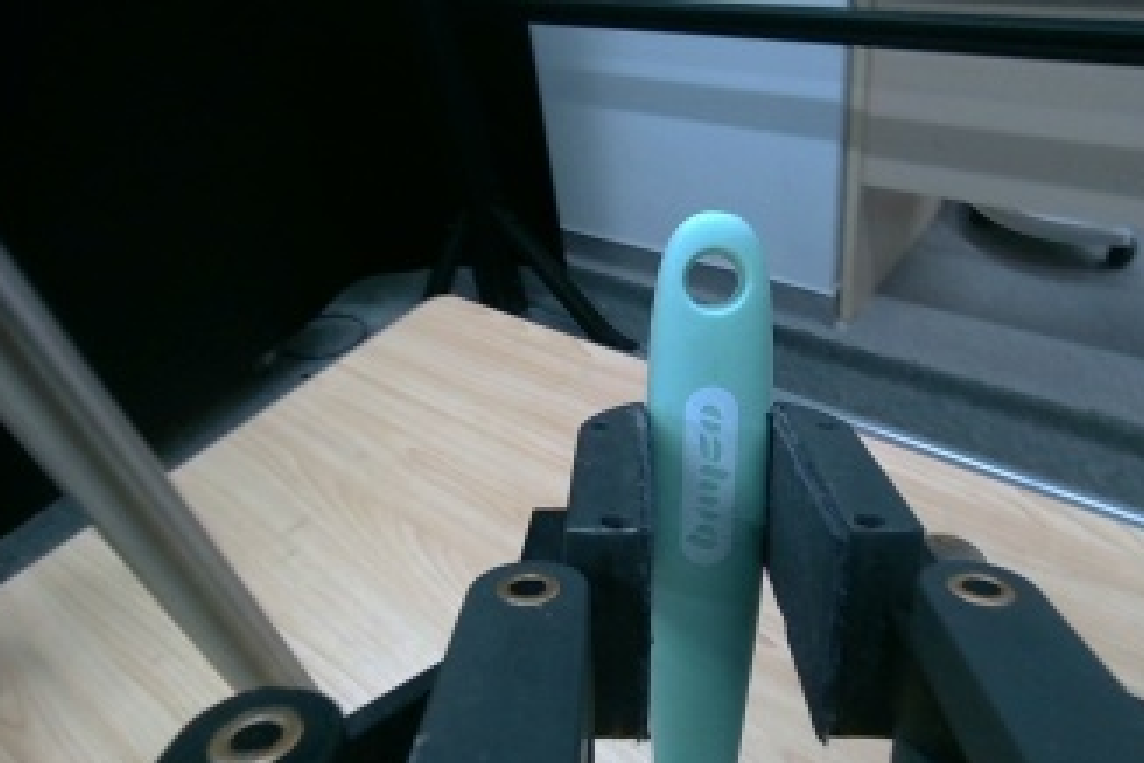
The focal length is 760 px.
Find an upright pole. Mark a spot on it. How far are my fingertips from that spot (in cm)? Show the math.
Where the fingertips would meet: pixel (702, 463), depth ≈ 11.2 cm
Upright pole: pixel (57, 460), depth ≈ 15.7 cm
Forward = object depth - fingertip depth = 15.7 - 11.2 = 4.5 cm
Right of the fingertips ≈ -13.0 cm
Down from the fingertips ≈ 0.2 cm
Total distance = √(forward² + right² + down²) = √(4.5² + (-13.0)² + 0.2²) = 13.8 cm
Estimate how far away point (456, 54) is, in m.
1.388
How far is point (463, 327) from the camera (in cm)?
72.4
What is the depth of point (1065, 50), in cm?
85.1
